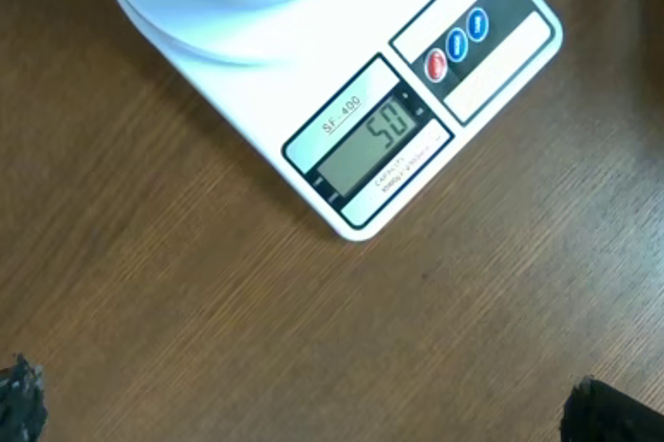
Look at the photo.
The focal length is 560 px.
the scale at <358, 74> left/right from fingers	right: 1 in
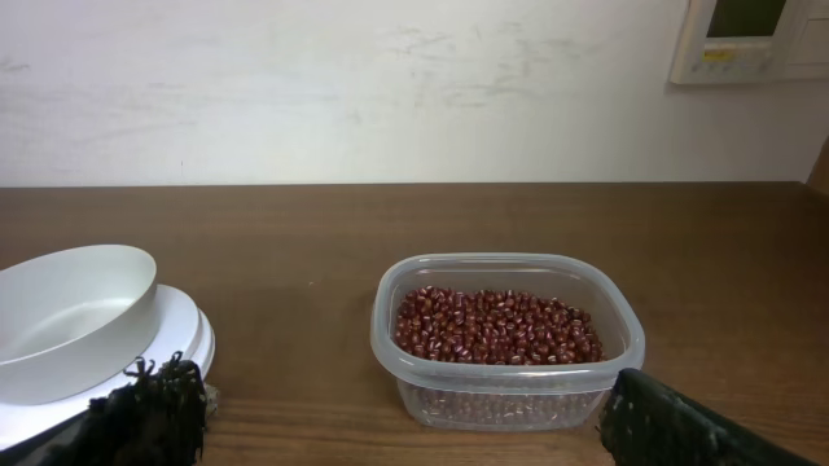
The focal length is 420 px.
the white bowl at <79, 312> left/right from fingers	left: 10 in
